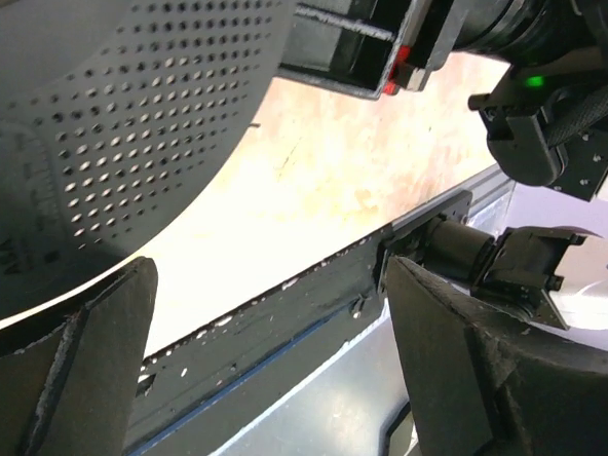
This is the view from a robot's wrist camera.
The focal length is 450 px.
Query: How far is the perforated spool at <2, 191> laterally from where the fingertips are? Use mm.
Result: 61 mm left
